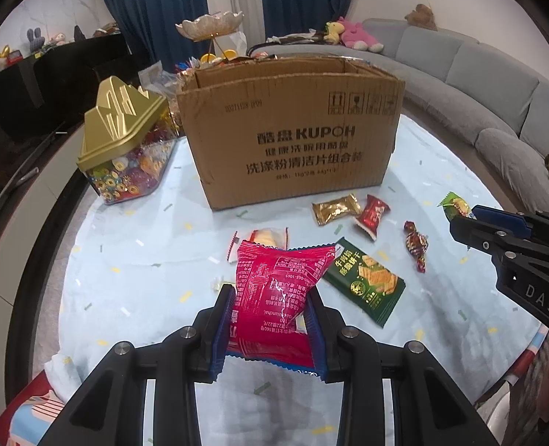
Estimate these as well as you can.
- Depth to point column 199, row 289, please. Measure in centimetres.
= 20.7
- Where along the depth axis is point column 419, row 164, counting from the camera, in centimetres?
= 32.3
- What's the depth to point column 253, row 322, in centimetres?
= 9.2
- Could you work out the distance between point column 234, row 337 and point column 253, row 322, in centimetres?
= 1.2
